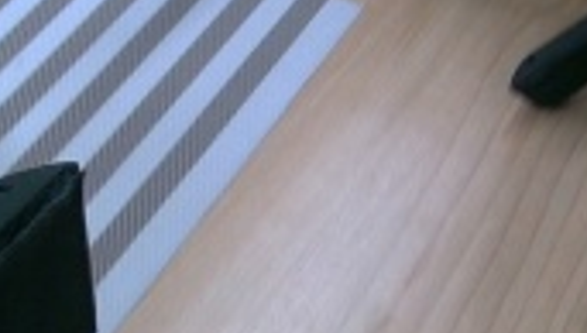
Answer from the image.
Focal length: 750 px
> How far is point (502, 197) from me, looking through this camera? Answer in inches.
Estimated at 10.0 in.
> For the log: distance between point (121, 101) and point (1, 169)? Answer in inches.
roughly 1.9 in
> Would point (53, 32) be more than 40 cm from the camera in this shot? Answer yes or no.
No
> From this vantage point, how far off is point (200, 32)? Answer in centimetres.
It's roughly 30.1 cm from the lens.
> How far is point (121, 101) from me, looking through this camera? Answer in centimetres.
Depth: 28.5 cm.
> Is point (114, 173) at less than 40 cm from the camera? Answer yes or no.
Yes
